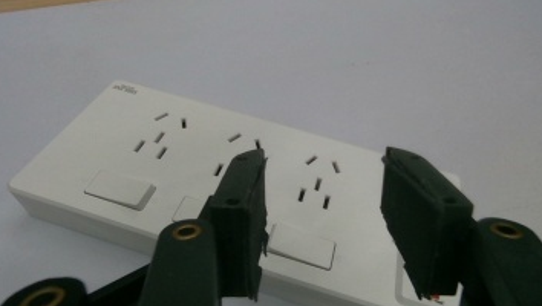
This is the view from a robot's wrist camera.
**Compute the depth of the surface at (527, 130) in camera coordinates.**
24.6 cm

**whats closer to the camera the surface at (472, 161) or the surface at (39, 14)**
the surface at (472, 161)

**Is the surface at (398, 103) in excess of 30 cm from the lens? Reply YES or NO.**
NO

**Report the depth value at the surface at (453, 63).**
29.7 cm

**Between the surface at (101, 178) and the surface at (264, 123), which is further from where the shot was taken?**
the surface at (264, 123)

